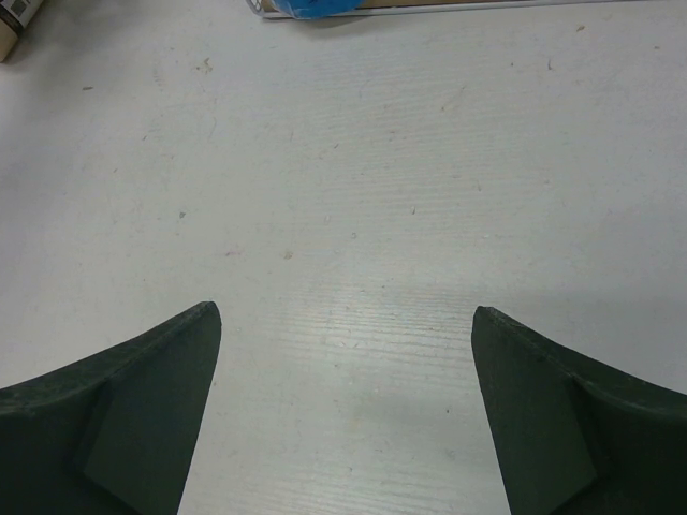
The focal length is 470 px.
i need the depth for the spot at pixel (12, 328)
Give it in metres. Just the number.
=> 0.356
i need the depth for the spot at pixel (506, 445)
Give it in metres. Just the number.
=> 0.116
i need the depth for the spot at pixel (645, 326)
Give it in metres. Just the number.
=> 0.211
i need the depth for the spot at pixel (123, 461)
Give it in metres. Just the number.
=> 0.087
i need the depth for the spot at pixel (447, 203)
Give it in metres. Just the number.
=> 0.263
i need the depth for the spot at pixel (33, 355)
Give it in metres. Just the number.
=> 0.340
